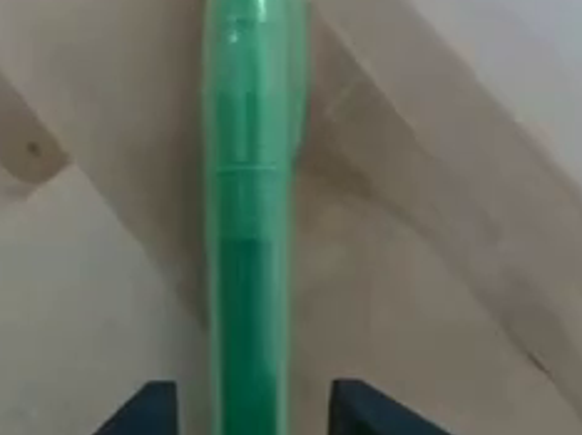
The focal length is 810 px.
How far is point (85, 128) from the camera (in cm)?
12.4
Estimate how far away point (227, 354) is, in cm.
11.6
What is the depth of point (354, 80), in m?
0.13
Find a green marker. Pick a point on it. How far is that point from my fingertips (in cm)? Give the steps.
Where the fingertips would meet: pixel (269, 421), depth ≈ 10.9 cm
Green marker: pixel (244, 217), depth ≈ 11.6 cm
Forward = object depth - fingertip depth = 11.6 - 10.9 = 0.7 cm
Right of the fingertips ≈ -0.3 cm
Down from the fingertips ≈ -2.8 cm
Total distance = sqrt(forward^2 + right^2 + down^2) = sqrt(0.7^2 + (-0.3)^2 + (-2.8)^2) = 2.9 cm
